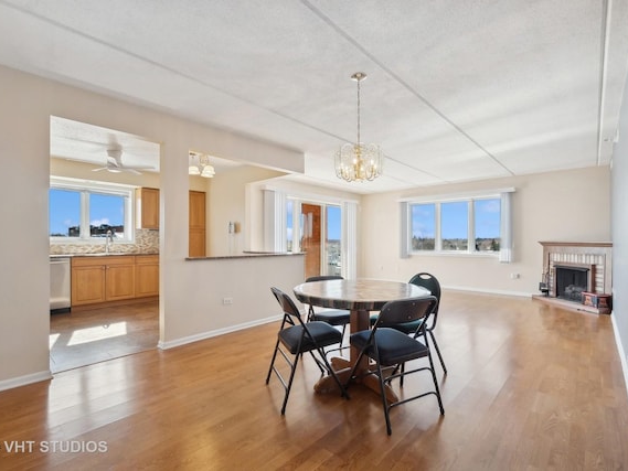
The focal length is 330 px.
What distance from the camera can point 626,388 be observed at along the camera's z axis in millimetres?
2598

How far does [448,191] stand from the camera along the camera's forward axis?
25.2 ft

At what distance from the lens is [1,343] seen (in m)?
2.47

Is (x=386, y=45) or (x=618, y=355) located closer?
(x=386, y=45)

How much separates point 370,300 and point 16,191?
2849 mm

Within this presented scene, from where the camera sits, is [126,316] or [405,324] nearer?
[405,324]

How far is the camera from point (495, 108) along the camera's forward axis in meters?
3.36

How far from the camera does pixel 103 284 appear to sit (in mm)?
5382

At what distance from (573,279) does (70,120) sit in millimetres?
7693

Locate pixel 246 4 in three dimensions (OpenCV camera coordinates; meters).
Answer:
(-0.38, -1.29, 1.85)

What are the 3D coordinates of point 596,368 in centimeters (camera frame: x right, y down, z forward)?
(247, 117, 300)

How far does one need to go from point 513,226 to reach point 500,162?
180 centimetres

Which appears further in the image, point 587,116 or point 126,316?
point 126,316

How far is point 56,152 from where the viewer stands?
15.6 ft

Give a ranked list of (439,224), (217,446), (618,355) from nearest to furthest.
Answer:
1. (217,446)
2. (618,355)
3. (439,224)

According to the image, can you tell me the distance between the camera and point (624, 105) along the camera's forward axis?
294 cm

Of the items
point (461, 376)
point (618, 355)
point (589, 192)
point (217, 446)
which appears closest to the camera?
point (217, 446)

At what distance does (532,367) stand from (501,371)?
12.8 inches

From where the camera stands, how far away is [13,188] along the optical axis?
253 cm

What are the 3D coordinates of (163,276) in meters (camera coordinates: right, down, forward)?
(-1.59, 0.43, 3.47)

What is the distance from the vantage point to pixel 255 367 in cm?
296

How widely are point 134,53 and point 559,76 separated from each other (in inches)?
129

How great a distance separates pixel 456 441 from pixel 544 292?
18.2 ft
